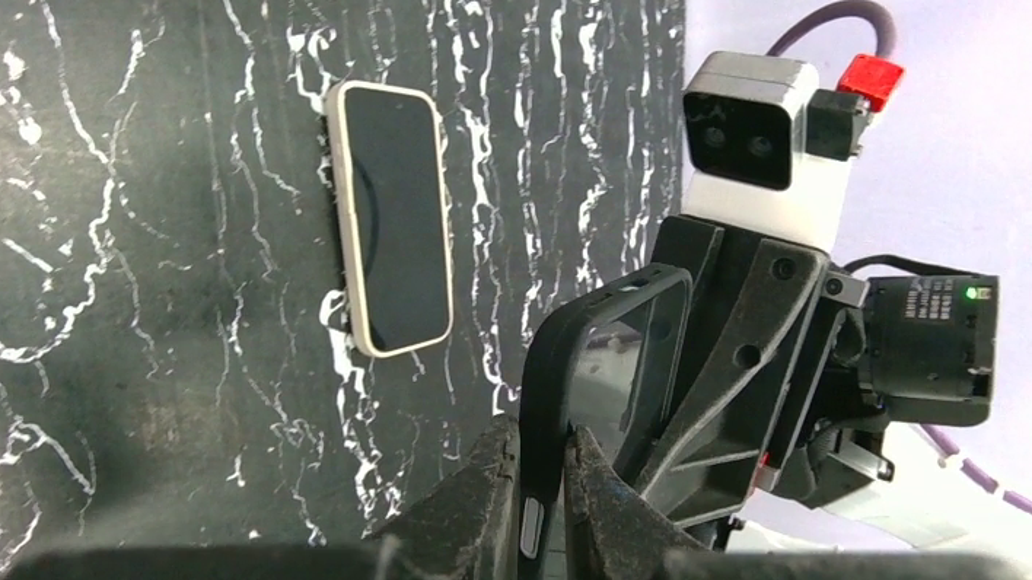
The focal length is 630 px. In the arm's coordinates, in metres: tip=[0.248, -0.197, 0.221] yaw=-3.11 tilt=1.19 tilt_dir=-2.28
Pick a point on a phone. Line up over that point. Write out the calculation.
Phone: at (384, 120)
Going straight down, the gripper lands at: (110, 367)
Error right in the image ≈ 0.140 m
Error up in the image ≈ 0.124 m
Image right, in the arm's axes = (cos(yaw), sin(yaw)) = (cos(-3.11), sin(-3.11)) = (-1.000, -0.032)
Image up, in the arm's axes = (-sin(yaw), cos(yaw)) = (0.032, -1.000)
Move = error right * image right + error up * image up = 0.140 * (-1.000, -0.032) + 0.124 * (0.032, -1.000) = (-0.136, -0.128) m
Goal = tip + move = (0.248, -0.197) + (-0.136, -0.128) = (0.112, -0.325) m
Distance to move = sqrt((-0.136)^2 + (-0.128)^2) = 0.187 m
Lined up before moving (within 0.02 m)? 0.187 >= 0.02, so no
